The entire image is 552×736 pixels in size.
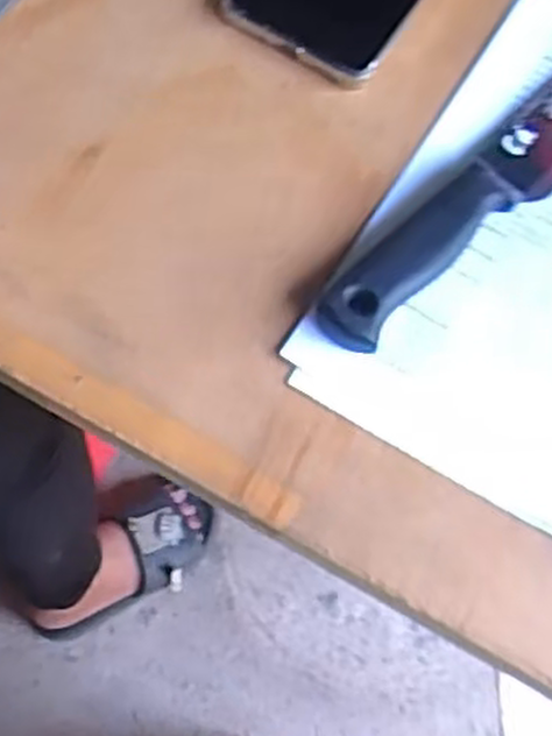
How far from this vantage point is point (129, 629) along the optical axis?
3.410ft

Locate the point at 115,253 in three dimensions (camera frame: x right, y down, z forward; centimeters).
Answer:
(-6.9, -4.9, 38.1)

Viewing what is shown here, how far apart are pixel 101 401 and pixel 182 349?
0.128ft

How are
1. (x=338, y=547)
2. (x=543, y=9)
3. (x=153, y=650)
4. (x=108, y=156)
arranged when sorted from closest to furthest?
(x=338, y=547) < (x=108, y=156) < (x=543, y=9) < (x=153, y=650)

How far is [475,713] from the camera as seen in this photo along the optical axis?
3.476 ft

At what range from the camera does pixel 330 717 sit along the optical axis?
1041 mm

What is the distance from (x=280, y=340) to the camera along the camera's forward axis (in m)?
0.37

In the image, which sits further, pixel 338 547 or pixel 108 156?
pixel 108 156

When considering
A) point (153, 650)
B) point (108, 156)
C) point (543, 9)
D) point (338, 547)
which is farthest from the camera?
point (153, 650)

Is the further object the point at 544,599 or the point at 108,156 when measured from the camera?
the point at 108,156

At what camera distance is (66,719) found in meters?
1.00

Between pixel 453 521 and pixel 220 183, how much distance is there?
0.562ft

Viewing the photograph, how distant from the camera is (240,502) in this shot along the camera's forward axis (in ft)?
1.15

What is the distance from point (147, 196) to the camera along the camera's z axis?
1.280 ft

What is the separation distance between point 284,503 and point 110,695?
762 mm

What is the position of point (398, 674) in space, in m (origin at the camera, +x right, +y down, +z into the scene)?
(0.134, 0.346, 1.063)

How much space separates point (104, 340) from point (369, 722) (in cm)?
80.9

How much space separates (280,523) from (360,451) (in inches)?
1.71

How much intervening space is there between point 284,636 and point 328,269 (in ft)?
2.52

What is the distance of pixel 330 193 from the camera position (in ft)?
1.32

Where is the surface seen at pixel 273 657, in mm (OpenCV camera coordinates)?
(-7, 330, 1055)

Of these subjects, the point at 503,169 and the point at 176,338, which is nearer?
the point at 176,338

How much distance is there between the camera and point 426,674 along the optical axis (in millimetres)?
1069
